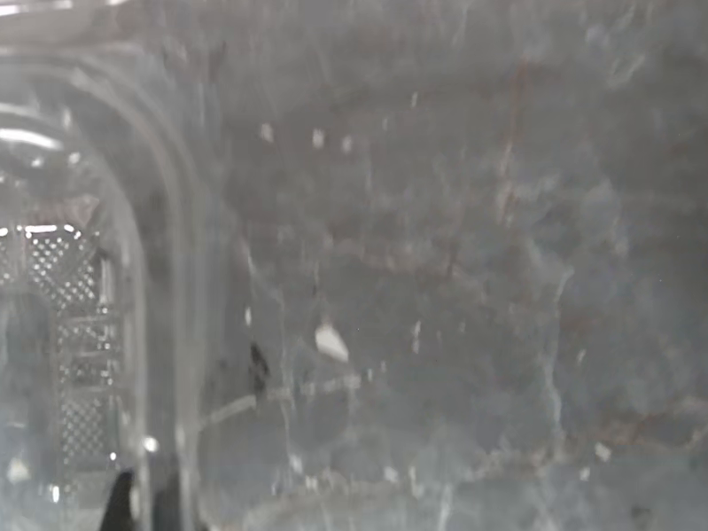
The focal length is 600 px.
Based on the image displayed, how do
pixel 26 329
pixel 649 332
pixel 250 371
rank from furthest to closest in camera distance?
1. pixel 649 332
2. pixel 250 371
3. pixel 26 329

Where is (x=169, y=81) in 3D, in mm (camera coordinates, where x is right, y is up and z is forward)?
(-43, 40, 133)

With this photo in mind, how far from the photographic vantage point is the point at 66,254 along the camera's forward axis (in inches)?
4.93

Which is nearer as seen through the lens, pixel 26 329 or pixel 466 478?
pixel 26 329

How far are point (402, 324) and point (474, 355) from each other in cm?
2.0

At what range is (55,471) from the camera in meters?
0.13

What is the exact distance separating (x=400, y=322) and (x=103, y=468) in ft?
0.25

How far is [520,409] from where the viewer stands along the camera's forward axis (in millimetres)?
174

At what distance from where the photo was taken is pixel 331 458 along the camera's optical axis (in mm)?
152

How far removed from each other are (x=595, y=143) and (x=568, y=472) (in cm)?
7.8

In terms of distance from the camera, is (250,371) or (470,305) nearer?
(250,371)

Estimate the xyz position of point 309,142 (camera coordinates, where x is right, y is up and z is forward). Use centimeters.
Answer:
(-1.1, 2.8, 14.9)

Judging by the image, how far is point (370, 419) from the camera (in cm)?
15.7

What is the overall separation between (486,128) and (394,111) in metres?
0.03

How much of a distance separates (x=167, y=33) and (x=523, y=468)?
13.2cm

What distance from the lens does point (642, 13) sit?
0.19 metres

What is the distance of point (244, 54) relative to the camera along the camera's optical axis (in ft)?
0.46

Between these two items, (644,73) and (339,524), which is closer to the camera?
(339,524)

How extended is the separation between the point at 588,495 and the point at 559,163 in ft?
0.25

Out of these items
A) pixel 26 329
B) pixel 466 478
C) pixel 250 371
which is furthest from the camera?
pixel 466 478

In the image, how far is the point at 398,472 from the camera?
0.16 metres

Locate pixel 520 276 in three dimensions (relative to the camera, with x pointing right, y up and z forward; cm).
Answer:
(3.9, -0.1, 17.4)

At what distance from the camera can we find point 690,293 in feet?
0.64
